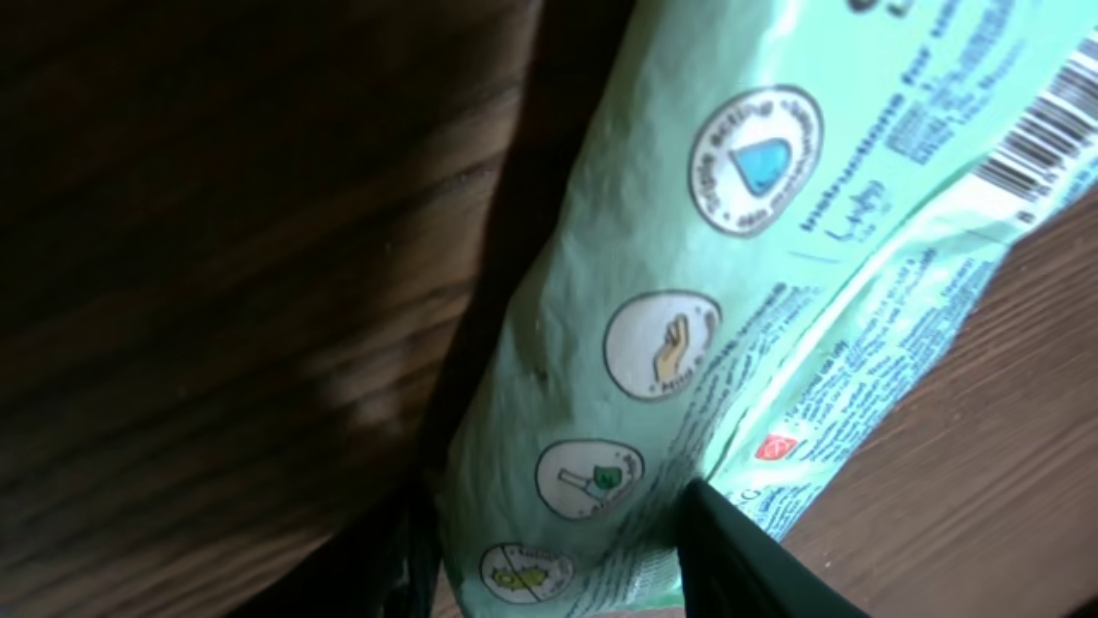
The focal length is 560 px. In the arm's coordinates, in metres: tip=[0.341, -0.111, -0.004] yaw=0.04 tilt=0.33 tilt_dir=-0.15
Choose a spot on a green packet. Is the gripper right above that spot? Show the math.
Green packet: at (841, 143)
Where the gripper would land: (544, 508)
Offset right in the image ~ 0.034 m
Offset up in the image ~ 0.061 m
Image right, in the arm's axes = (cos(yaw), sin(yaw)) = (cos(0.04), sin(0.04)) = (0.999, 0.040)
Image up, in the arm's axes = (-sin(yaw), cos(yaw)) = (-0.040, 0.999)
Move = offset right * image right + offset up * image up = 0.034 * (0.999, 0.040) + 0.061 * (-0.040, 0.999) = (0.032, 0.062) m
Target = tip + move = (0.341, -0.111) + (0.032, 0.062) = (0.373, -0.049) m
Length of the move = sqrt(0.032**2 + 0.062**2) = 0.070 m
Lined up (within 0.02 m)? 0.070 >= 0.02, so no
